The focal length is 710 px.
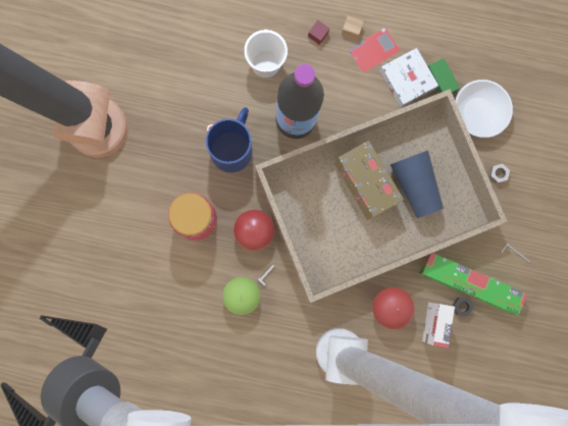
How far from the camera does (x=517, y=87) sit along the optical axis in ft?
4.443

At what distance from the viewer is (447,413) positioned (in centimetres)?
70.1

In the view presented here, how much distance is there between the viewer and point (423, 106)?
128.8 cm

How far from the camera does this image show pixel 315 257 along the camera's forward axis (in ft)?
4.299

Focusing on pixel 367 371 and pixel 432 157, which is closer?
pixel 367 371

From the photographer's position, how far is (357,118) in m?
1.340

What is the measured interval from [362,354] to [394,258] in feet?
0.985

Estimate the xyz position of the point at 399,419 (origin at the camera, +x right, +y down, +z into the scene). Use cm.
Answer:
(21.0, 37.7, 129.1)

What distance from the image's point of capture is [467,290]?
4.198ft

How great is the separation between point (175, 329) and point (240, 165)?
0.322 m

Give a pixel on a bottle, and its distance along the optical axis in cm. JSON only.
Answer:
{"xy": [299, 102], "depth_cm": 111.4}

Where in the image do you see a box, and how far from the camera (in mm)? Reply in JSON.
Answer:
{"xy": [473, 283], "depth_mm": 1281}

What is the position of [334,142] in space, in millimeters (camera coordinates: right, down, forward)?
(93, -130, 1287)

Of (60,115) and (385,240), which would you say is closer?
(60,115)

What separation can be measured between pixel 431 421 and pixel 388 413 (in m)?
0.572

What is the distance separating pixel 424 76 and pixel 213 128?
41.2 centimetres

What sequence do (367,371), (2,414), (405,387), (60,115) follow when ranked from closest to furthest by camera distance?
(405,387), (367,371), (60,115), (2,414)

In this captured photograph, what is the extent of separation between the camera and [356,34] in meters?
1.327

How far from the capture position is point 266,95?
4.392 feet
